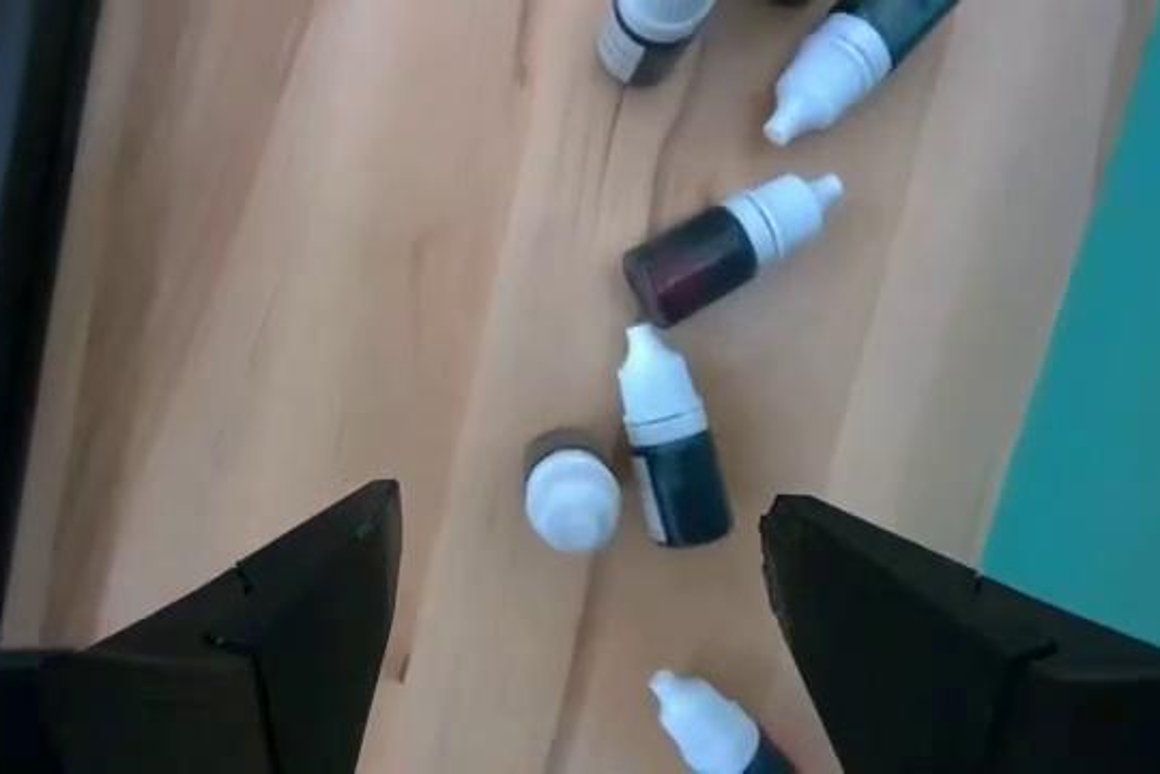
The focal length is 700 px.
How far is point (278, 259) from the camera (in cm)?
15.7
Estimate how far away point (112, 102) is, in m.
0.152
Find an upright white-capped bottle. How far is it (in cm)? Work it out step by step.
Location: (572, 495)
Edges: (525, 490), (619, 490)
Apparent span = 619 − 525 = 94 px
Actual span ≈ 1.9 cm
Depth = focal length × actual span ÷ apparent span = 700 × 1.9 ÷ 94 = 14.1 cm
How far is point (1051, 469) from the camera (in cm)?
16.6
